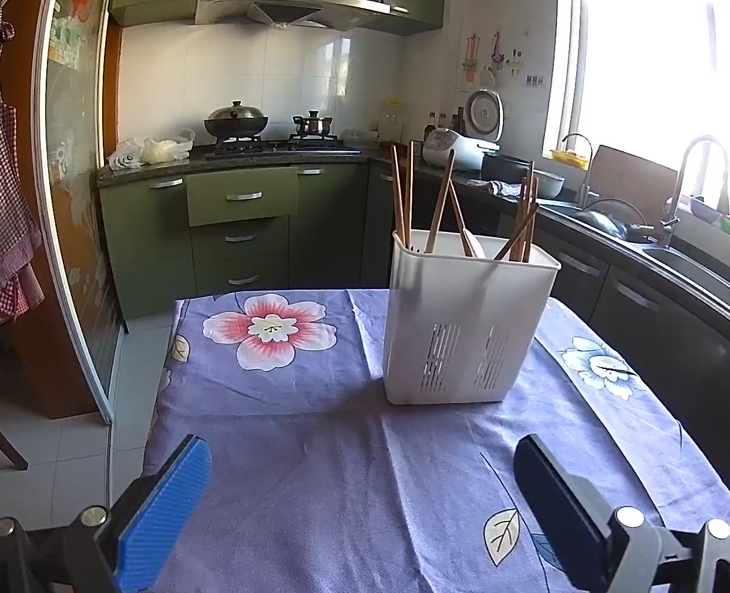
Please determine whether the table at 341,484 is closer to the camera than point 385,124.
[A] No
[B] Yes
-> B
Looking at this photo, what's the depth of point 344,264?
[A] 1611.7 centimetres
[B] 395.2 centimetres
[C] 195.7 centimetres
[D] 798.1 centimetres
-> C
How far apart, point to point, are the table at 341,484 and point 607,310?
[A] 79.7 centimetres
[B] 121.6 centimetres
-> A
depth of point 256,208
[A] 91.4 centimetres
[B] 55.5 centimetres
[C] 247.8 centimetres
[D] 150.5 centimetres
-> D
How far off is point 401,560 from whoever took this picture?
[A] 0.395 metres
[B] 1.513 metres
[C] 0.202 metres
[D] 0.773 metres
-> C
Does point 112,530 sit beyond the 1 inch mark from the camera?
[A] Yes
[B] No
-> A
